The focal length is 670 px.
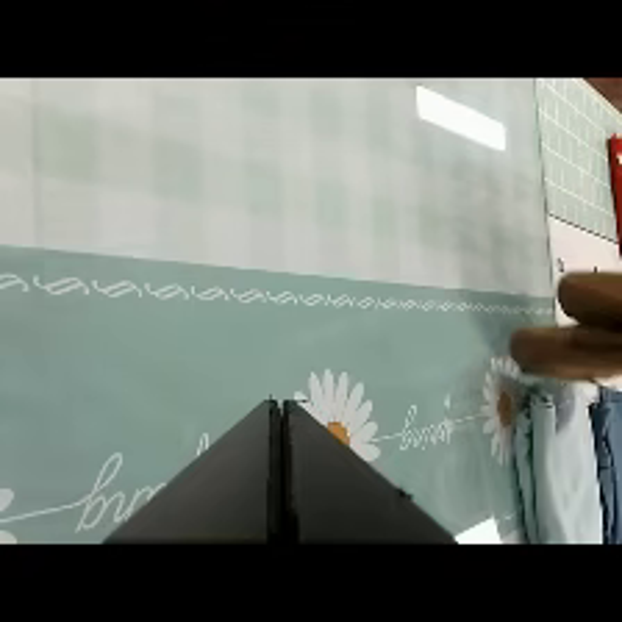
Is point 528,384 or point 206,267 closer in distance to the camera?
point 206,267

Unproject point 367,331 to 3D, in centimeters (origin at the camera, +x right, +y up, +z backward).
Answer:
(6.5, -0.8, -55.7)

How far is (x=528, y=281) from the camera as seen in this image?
2.744ft

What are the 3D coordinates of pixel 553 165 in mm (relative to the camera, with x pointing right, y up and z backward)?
(376, 224, -950)

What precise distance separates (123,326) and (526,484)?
1.814 ft

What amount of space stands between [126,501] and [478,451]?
432 mm

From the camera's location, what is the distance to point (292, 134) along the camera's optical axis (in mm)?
509

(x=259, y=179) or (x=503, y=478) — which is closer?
(x=259, y=179)

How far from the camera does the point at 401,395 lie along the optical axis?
58.6 centimetres

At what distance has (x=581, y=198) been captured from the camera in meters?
1.03

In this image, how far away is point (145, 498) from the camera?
14.81 inches

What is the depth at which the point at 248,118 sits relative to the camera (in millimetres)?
473

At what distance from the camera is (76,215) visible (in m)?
0.36

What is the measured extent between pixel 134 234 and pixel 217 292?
2.78 inches

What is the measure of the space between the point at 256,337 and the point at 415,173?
0.28m

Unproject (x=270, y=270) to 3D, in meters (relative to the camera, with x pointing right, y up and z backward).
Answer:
(-0.014, 0.036, -0.474)

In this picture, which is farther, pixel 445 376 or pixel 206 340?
pixel 445 376

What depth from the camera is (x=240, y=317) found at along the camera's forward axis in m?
0.45

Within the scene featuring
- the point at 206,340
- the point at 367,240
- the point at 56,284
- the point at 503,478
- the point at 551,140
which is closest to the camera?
the point at 56,284

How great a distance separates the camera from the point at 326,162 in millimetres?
537

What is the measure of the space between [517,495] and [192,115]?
55.6cm

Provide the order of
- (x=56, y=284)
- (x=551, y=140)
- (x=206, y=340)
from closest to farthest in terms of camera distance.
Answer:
(x=56, y=284) → (x=206, y=340) → (x=551, y=140)

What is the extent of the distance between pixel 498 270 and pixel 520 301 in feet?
0.22
